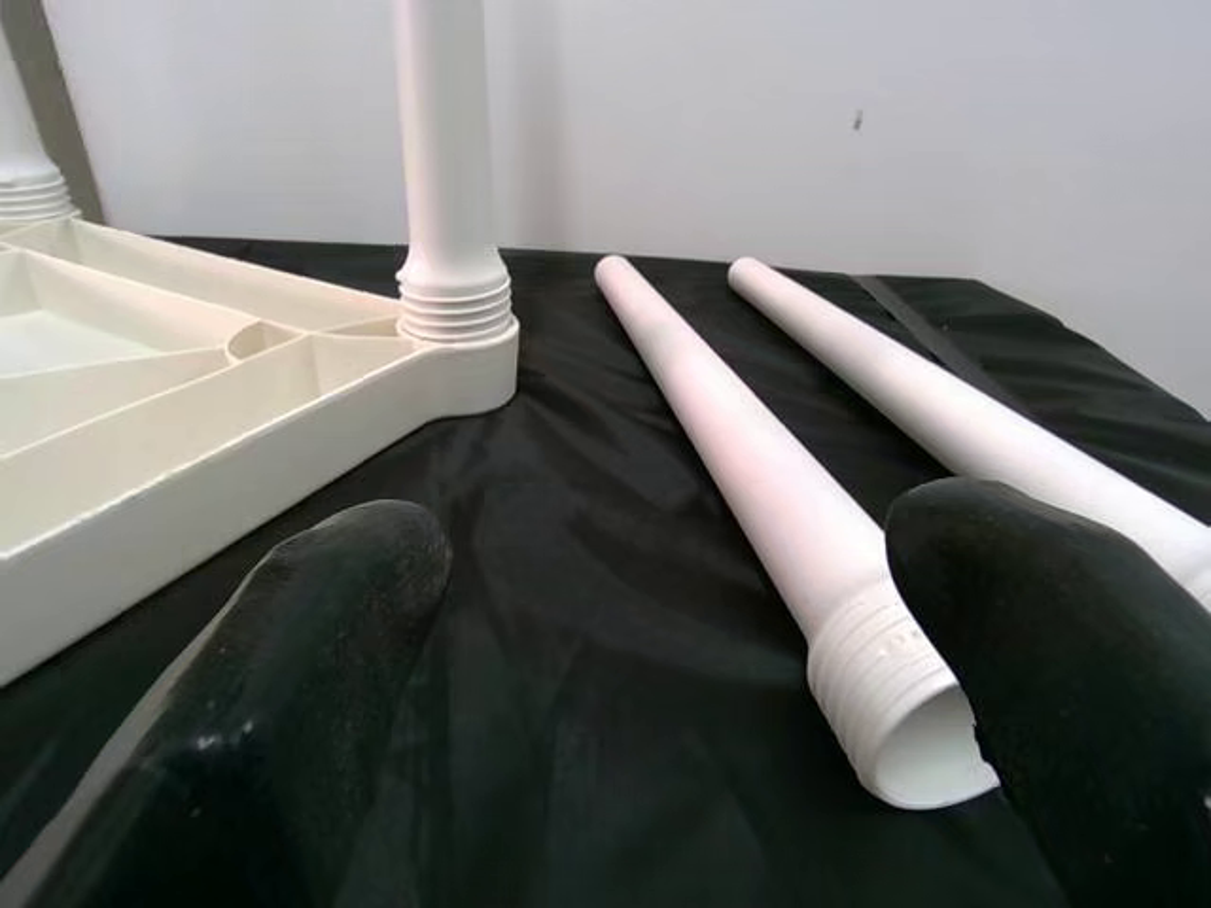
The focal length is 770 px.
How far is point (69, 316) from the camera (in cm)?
43.9
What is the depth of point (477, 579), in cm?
25.1
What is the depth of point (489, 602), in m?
0.242
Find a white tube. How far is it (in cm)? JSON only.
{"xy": [856, 634], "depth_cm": 17.8}
